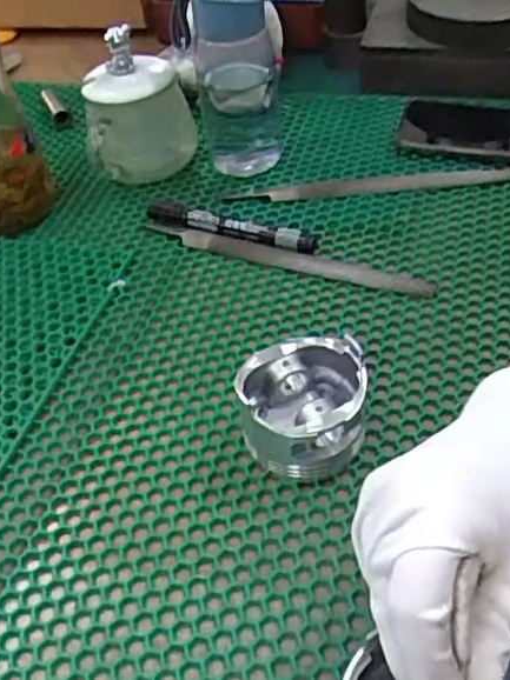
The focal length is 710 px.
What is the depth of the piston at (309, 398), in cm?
41.1
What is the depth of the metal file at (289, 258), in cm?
54.1
